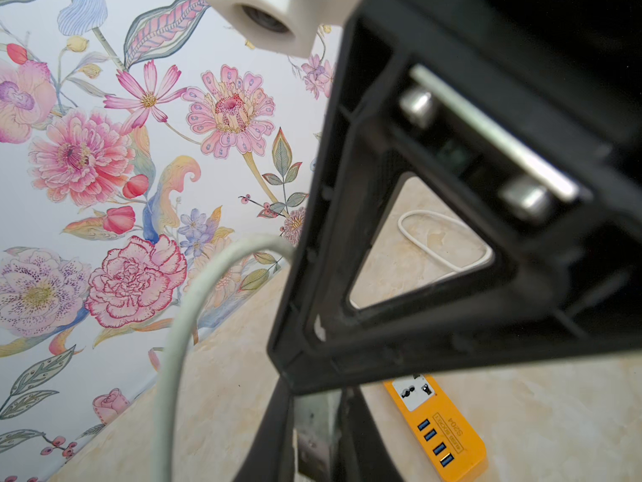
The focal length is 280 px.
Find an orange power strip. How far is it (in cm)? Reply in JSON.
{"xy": [453, 445], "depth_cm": 26.9}
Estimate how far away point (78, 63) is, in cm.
36.1
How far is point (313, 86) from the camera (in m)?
0.56
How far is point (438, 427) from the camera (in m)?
0.28
